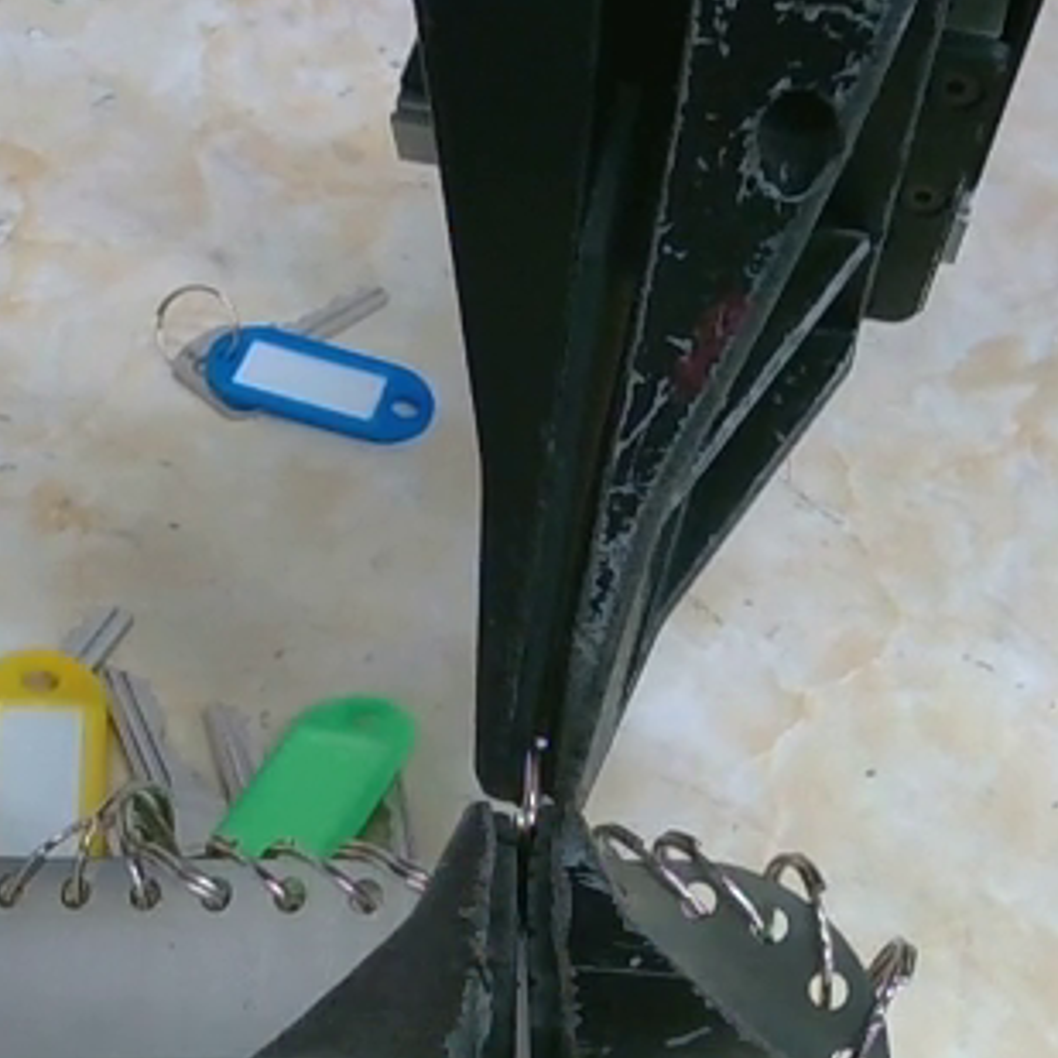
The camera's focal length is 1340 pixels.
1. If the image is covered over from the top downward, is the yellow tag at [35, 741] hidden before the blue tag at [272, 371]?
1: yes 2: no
2
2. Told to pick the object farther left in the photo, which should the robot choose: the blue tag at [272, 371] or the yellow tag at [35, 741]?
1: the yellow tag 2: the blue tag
1
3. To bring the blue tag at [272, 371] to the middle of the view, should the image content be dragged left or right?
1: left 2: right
2
